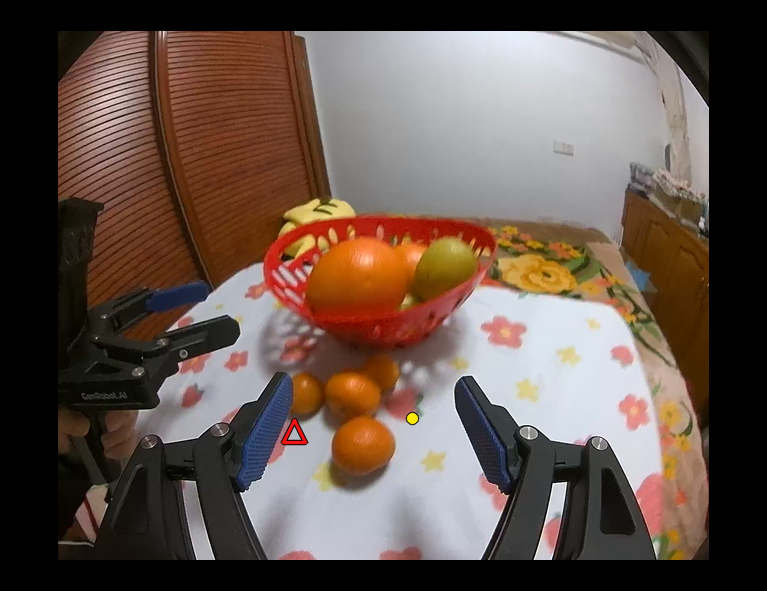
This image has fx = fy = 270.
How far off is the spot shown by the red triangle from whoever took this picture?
20.4 cm
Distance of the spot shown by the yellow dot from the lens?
20.9 cm
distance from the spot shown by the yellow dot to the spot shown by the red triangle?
10.4 cm
